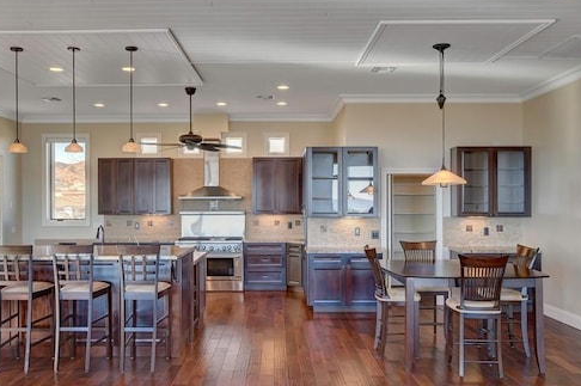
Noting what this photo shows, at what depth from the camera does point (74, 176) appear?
28.3 ft

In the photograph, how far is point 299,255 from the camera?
26.9 feet

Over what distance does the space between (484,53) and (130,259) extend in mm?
4212

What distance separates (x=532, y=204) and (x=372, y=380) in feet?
14.0

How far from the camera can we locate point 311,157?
6.95m

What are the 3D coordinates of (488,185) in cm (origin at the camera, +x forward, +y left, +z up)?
(686, -287, 10)

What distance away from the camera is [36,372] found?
13.2 ft

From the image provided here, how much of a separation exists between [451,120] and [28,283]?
6.04m

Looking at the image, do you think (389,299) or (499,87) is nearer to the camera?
(389,299)

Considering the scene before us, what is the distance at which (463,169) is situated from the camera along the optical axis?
6864mm

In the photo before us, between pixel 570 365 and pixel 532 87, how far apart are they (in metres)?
3.92

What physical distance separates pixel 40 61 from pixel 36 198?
4318 millimetres

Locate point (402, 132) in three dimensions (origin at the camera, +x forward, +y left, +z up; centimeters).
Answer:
(710, -169, 92)

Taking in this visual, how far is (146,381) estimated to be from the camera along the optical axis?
3835mm

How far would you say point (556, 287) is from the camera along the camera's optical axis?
625 cm

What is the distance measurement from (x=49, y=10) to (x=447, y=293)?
4.81 metres

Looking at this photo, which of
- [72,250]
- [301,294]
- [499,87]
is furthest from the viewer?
[301,294]

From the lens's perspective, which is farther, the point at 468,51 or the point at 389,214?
the point at 389,214

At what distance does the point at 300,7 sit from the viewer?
151 inches

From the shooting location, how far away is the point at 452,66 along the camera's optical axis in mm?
5630

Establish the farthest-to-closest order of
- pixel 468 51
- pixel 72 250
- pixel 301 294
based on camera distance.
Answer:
1. pixel 301 294
2. pixel 468 51
3. pixel 72 250

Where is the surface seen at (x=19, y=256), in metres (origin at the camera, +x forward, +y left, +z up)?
(4.13, 2.48, -0.58)

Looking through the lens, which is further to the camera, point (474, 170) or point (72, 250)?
point (474, 170)
